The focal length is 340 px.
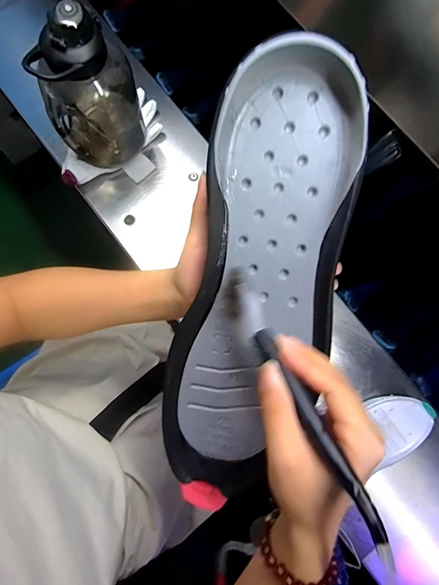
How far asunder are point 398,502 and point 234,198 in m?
0.532

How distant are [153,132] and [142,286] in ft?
1.285

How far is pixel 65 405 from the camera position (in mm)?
373

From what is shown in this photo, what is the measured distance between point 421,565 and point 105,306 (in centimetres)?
57.4

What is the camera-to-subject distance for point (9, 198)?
1360mm

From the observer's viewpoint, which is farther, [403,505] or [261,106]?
[403,505]

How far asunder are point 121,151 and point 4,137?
2.547ft

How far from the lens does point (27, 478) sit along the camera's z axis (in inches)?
8.66

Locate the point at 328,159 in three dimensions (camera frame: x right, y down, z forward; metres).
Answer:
(0.079, -0.096, 0.243)

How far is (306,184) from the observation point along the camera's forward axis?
24.9 cm

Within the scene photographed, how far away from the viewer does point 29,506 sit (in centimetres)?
20.9

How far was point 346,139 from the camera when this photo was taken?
23.5 cm

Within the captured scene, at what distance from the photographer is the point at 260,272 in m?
0.269

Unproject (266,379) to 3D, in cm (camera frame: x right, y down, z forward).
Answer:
(2.9, 5.5, 21.1)

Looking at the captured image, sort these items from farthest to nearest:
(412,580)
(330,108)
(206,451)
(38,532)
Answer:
(412,580) > (206,451) > (330,108) > (38,532)

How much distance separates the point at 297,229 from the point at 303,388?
0.391 ft

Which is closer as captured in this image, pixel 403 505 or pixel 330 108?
pixel 330 108

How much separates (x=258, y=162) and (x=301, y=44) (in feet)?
0.242

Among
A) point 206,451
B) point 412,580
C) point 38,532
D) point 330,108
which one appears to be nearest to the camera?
point 38,532

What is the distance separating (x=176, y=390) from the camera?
295 mm

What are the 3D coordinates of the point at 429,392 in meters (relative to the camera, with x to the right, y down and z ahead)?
(0.360, 0.171, 0.578)

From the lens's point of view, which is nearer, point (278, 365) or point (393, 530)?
point (278, 365)

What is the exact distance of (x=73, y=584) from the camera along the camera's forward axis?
208mm
